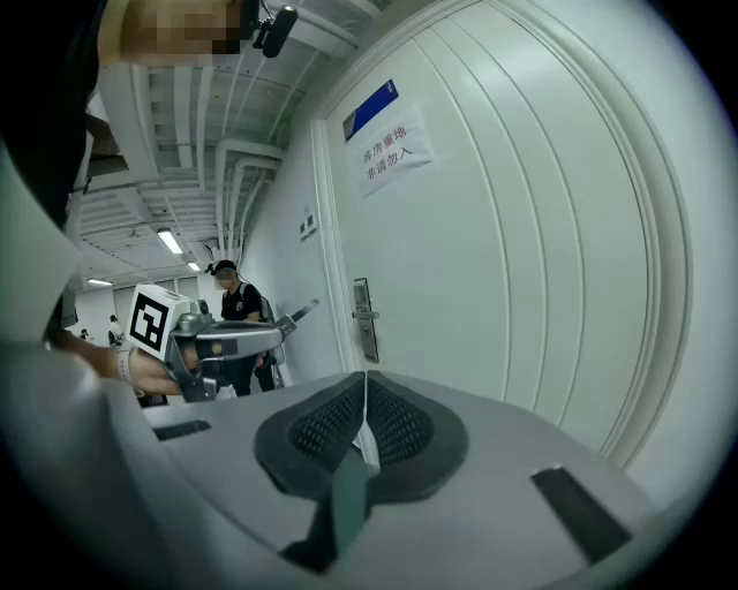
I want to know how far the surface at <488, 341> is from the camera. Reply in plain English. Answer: About 14.0 inches.
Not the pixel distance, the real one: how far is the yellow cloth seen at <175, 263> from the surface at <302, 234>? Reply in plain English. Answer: This photo doesn't show any yellow cloth.
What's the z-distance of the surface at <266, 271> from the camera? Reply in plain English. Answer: Estimated at 69.0 inches.
